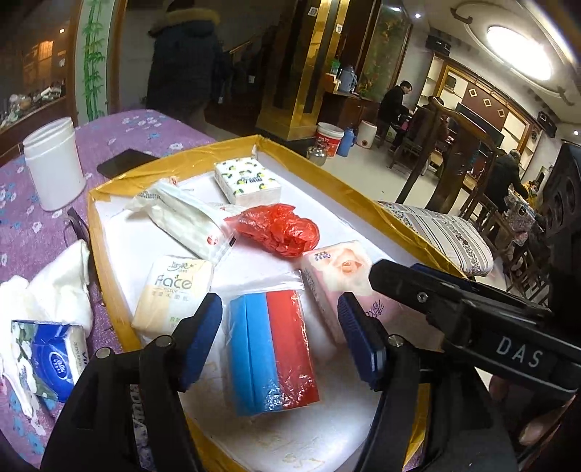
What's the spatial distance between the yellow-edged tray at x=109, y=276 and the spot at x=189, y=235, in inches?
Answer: 3.0 in
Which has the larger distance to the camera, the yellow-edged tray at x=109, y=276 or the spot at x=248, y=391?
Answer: The yellow-edged tray at x=109, y=276
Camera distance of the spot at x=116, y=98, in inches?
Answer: 27.9 in
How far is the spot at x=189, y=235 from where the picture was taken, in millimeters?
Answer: 174 mm
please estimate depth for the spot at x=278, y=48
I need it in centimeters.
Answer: 136.6 cm
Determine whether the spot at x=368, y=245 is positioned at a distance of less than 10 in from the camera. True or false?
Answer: True
